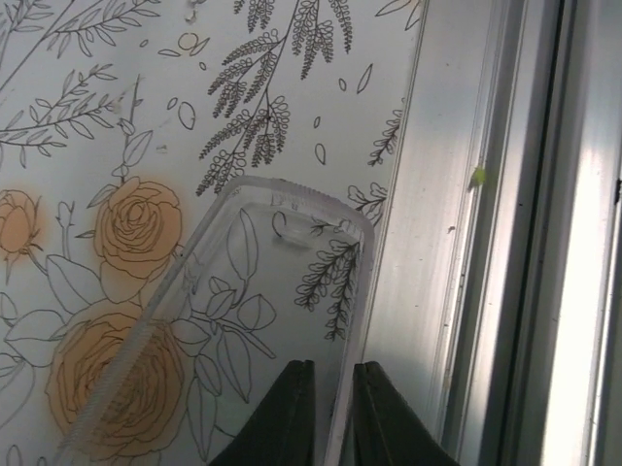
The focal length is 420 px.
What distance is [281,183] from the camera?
0.368ft

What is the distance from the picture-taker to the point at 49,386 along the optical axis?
0.114m

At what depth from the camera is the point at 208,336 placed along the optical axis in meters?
0.108

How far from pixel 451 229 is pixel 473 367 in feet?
0.108

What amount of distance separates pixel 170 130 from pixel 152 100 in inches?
0.46

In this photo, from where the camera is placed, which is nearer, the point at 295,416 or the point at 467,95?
the point at 295,416

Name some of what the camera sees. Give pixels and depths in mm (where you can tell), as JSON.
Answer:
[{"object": "flat clear plastic cover", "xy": [245, 292]}, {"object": "aluminium rail", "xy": [535, 244], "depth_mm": 101}]

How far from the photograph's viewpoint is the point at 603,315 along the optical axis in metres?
0.094

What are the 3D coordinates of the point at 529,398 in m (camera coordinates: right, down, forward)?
(0.050, 0.038, 0.094)

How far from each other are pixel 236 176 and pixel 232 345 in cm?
4.4

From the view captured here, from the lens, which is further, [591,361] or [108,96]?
[108,96]

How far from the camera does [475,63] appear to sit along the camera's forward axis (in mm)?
108

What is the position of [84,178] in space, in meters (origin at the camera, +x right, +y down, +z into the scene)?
(-0.065, -0.016, 0.123)

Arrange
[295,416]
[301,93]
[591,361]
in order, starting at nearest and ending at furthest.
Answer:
1. [295,416]
2. [591,361]
3. [301,93]

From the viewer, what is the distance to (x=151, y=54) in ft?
0.413

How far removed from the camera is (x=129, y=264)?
0.116 m

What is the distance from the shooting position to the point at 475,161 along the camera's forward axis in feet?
0.343
